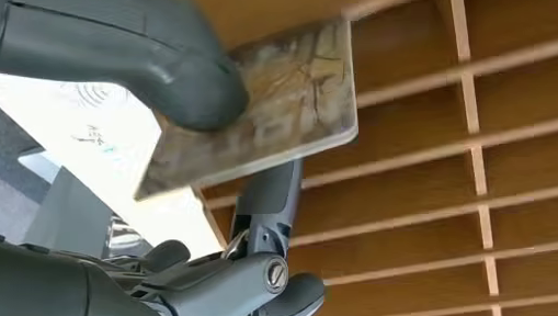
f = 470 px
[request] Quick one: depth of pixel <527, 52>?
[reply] It's 13.8 centimeters away.
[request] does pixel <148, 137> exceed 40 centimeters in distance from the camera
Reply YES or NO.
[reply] NO
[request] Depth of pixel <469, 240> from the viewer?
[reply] About 18.0 centimeters from the camera.
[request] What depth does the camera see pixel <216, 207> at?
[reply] Close to 16.8 centimeters.
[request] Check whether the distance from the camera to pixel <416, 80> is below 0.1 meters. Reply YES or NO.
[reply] NO
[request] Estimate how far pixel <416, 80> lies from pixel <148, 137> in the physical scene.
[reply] 13.6 centimeters or so.
